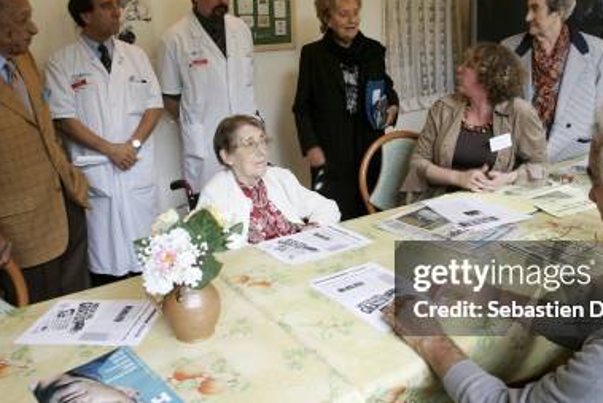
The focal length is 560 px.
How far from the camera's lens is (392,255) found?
1581mm

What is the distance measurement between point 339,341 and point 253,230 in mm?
859

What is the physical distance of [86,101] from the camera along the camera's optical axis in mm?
2535

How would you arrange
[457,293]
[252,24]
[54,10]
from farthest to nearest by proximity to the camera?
[252,24] > [54,10] > [457,293]

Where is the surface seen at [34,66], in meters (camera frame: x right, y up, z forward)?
(-1.03, 0.52, 2.16)

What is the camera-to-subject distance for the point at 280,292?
139 cm

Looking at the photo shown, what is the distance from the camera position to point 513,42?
282cm

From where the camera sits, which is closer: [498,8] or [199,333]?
[199,333]

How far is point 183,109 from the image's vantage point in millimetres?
2888

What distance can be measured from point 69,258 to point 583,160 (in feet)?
7.59

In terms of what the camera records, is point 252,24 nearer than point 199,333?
No

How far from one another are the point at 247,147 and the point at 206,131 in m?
1.03

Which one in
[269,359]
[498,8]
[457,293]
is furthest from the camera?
[498,8]

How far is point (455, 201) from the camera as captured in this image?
203 cm

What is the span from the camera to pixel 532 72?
2.76 meters

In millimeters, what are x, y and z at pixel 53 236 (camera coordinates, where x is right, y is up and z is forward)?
(-927, -129, 2106)

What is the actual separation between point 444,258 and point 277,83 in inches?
84.5

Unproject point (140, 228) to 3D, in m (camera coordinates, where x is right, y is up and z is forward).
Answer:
(-0.78, -0.13, 2.73)

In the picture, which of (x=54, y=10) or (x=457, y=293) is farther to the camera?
(x=54, y=10)

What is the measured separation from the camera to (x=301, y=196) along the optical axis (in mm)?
2114

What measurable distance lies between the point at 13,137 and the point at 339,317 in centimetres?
136

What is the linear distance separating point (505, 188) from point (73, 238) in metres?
1.75

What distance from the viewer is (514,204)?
198 cm
